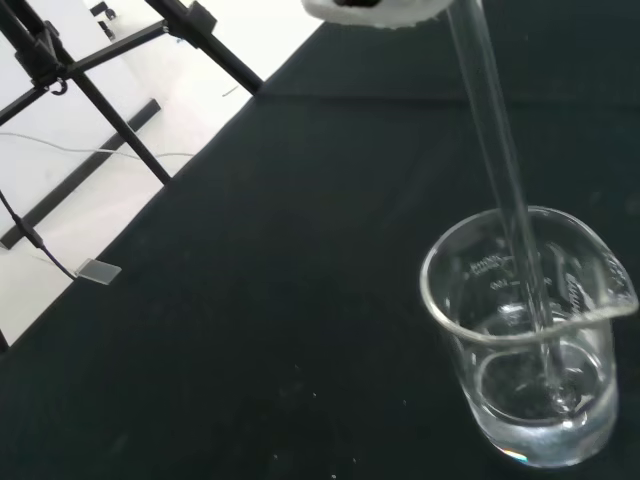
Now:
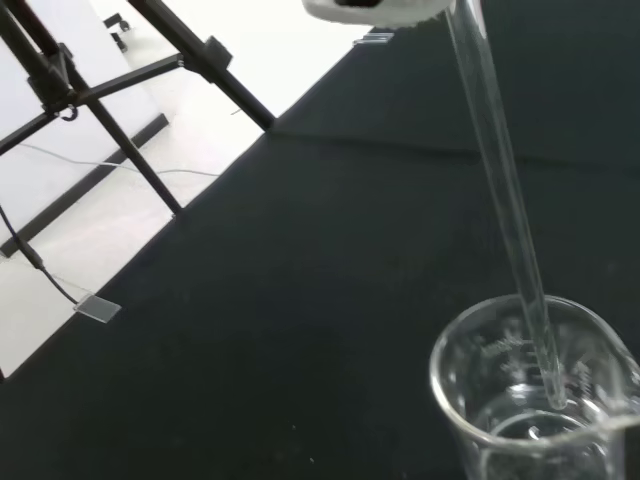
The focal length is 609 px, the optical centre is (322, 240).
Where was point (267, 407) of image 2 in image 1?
[268, 350]
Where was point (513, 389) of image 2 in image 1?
[504, 309]
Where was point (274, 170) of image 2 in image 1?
[265, 130]
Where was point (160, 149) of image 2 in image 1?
[154, 134]
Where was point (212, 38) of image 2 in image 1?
[195, 3]
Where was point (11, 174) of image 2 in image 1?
[7, 165]
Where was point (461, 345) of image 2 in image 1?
[451, 261]
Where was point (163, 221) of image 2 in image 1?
hidden
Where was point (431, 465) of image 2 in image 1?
[428, 390]
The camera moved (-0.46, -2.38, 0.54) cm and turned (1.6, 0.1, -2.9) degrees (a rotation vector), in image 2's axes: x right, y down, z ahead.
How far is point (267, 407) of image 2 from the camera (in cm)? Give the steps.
In image 1: (268, 350)
Lens distortion: small
With the camera's turn undone = (268, 350) rotated by (-1.6, -0.1, 2.9) degrees = (261, 365)
Disparity in y = 365 - 407 = -42 px
Pixels from centre = 365 - 240 = 125 px
Depth = (focal length * move down - pixels from centre * move ahead) / disparity = (609 * (-2.38) - 125 * 0.54) / (-42) = (-1449.42 - 67.5) / (-42) = -1516.92 / (-42) = 36.1 cm
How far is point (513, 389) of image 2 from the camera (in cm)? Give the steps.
In image 1: (504, 309)
Lens distortion: small
With the camera's turn undone = (504, 309) rotated by (-1.6, -0.1, 2.9) degrees = (499, 335)
Disparity in y = 335 - 389 = -54 px
Pixels from centre = 335 - 240 = 95 px
Depth = (focal length * move down - pixels from centre * move ahead) / disparity = (609 * (-2.38) - 95 * 0.54) / (-54) = (-1449.42 - 51.3) / (-54) = -1500.72 / (-54) = 27.8 cm
